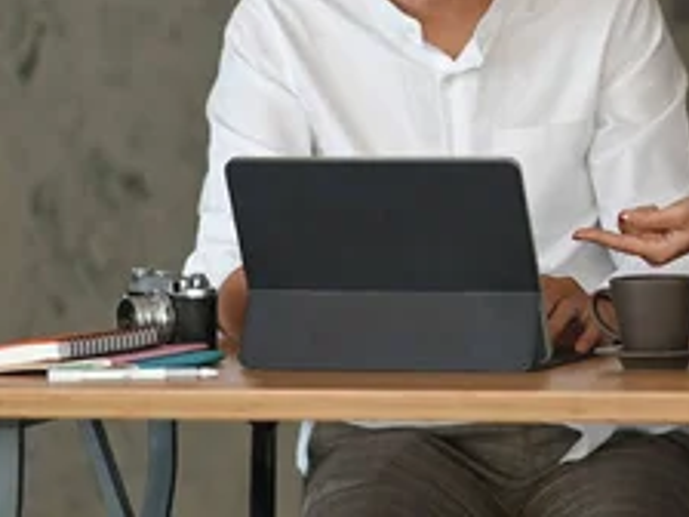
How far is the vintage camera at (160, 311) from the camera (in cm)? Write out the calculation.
Opposite edges: (116, 308), (216, 308)
Physical span across the line of sight ≈ 9.2 cm
Span in pixels = 216 - 116 = 100 px
Focal length ≈ 5190 px
Depth = focal length * physical span / span in pixels = 5190 * 9.2 / 100 = 477.5 cm
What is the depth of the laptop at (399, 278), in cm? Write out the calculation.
Opposite edges: (239, 353), (576, 356)
Physical span across the line of sight ≈ 28.9 cm
Span in pixels = sqrt((576 - 239)^2 + (356 - 353)^2) = 337 px
Depth = focal length * physical span / span in pixels = 5190 * 28.9 / 337 = 445.1 cm
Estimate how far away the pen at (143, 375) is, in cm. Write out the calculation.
Opposite edges: (46, 376), (219, 372)
Physical span across the line of sight ≈ 14.7 cm
Span in pixels = sqrt((219 - 46)^2 + (376 - 372)^2) = 173 px
Depth = focal length * physical span / span in pixels = 5190 * 14.7 / 173 = 441.0 cm
